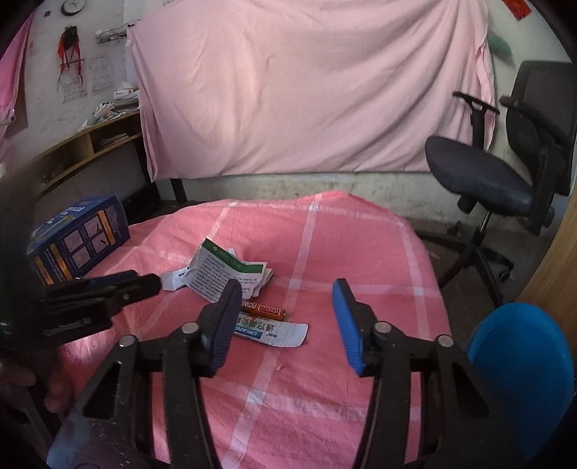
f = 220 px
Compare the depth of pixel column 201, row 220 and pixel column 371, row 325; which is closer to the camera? Pixel column 371, row 325.
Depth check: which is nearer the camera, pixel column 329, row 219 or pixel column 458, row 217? Pixel column 329, row 219.
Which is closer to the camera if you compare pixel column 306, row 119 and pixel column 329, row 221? Pixel column 329, row 221.
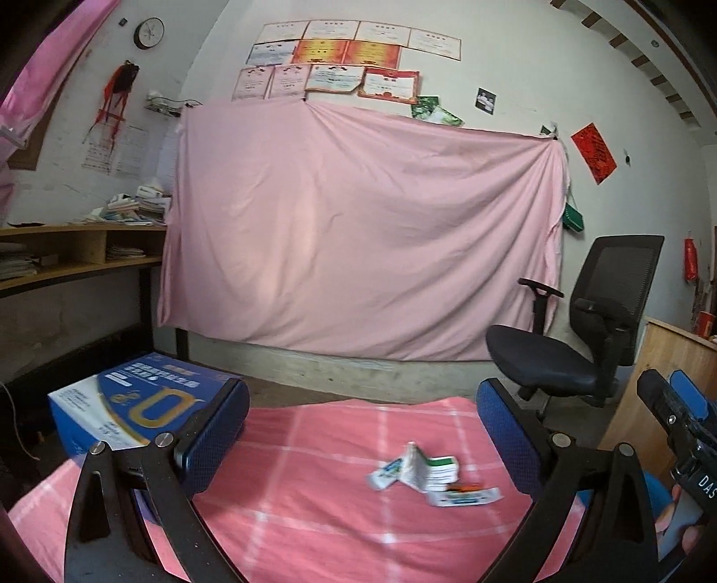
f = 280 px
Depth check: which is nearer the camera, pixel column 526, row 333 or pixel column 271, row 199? Pixel column 526, row 333.
